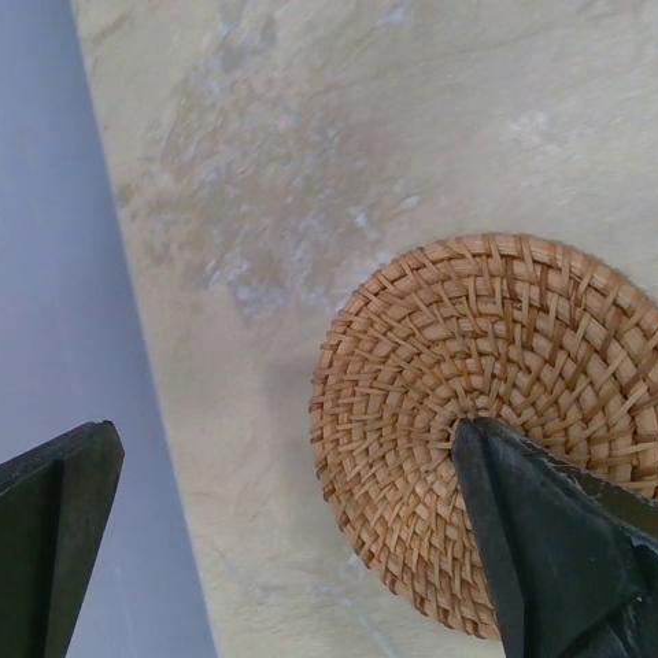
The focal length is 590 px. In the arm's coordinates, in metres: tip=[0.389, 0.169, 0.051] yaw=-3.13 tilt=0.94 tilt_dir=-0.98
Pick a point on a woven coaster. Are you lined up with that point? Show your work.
Woven coaster: at (495, 328)
Where the gripper would land if lowered straight down: (356, 413)
Error right in the picture ≈ 0.040 m
Error up in the picture ≈ 0.027 m
Picture right, in the arm's axes = (cos(yaw), sin(yaw)) = (cos(-3.13), sin(-3.13)) = (-1.000, -0.012)
Picture up, in the arm's axes = (-sin(yaw), cos(yaw)) = (0.012, -1.000)
Move = error right · picture right + error up · picture up = 0.040 · (-1.000, -0.012) + 0.027 · (0.012, -1.000) = (-0.040, -0.027) m
Goal = tip + move = (0.389, 0.169) + (-0.040, -0.027) = (0.349, 0.142) m
Distance to move = √((-0.040)² + (-0.027)²) = 0.048 m
Lined up (within 0.02 m)? 0.048 ≥ 0.02, so no
